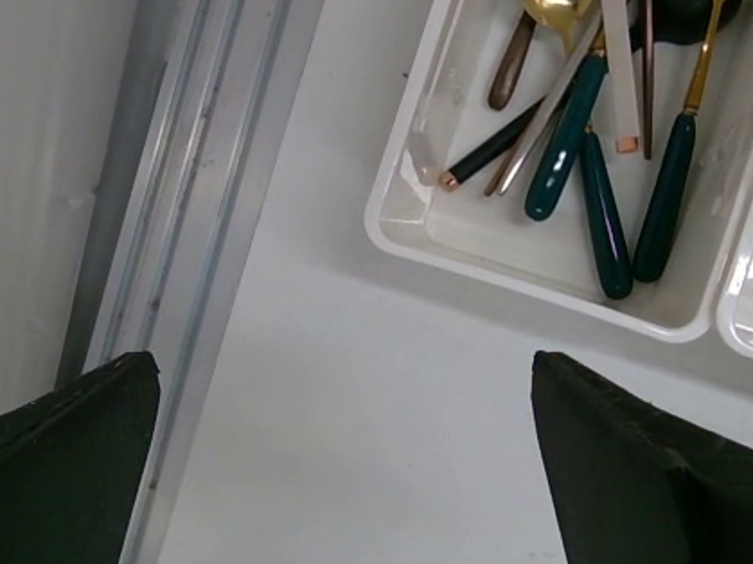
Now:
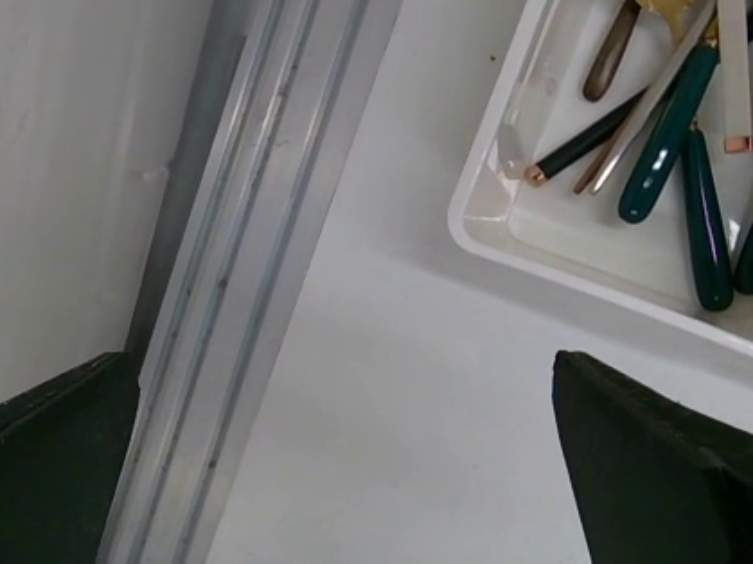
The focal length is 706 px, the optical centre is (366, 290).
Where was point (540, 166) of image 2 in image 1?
[452, 171]
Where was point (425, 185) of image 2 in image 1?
[346, 197]
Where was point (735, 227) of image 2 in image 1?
[631, 221]
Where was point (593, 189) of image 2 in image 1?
[501, 190]
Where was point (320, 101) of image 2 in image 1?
[242, 121]
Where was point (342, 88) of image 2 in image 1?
[262, 108]
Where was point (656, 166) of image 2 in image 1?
[557, 167]
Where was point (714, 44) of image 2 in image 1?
[602, 54]
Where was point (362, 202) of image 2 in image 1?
[287, 216]
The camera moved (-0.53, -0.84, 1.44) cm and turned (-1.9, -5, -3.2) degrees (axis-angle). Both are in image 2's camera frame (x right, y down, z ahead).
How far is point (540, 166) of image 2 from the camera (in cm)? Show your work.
In image 1: (452, 171)
Lens distortion: small
With the camera's turn undone = (452, 171) rotated by (1.9, 5, 3.2) degrees = (523, 152)
Parallax in x = 523 - 540 = -17 px
Pixels from centre = 523 - 366 = 157 px
Depth = (focal length * move right - pixels from centre * move ahead) / parallax = (706 * (-0.53) - 157 * 1.44) / (-17) = (-374.18 - 226.08) / (-17) = -600.26 / (-17) = 35.3 cm
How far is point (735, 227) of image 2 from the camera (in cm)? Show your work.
In image 1: (631, 221)
Lens distortion: small
With the camera's turn undone = (631, 221) rotated by (1.9, 5, 3.2) degrees = (709, 211)
Parallax in x = 709 - 735 = -26 px
Pixels from centre = 709 - 366 = 343 px
Depth = (focal length * move right - pixels from centre * move ahead) / parallax = (706 * (-0.53) - 343 * 1.44) / (-26) = (-374.18 - 493.92) / (-26) = -868.1 / (-26) = 33.4 cm
